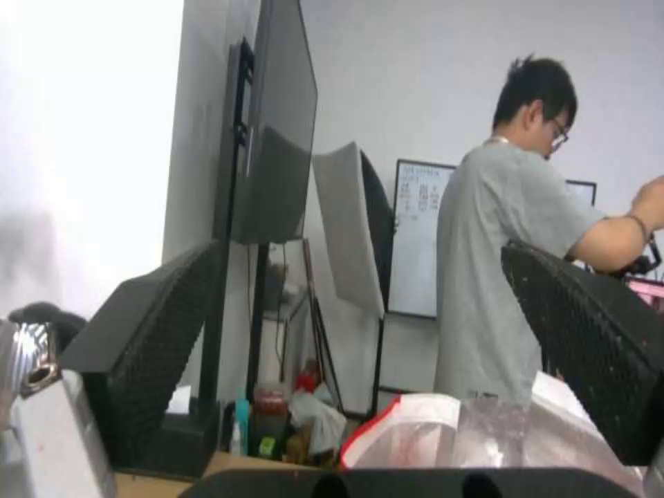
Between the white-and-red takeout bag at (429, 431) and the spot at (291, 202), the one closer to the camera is the white-and-red takeout bag at (429, 431).
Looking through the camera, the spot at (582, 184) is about 2.56 meters away.
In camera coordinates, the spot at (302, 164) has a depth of 1.46 meters.
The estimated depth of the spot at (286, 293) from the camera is 2.25 meters.
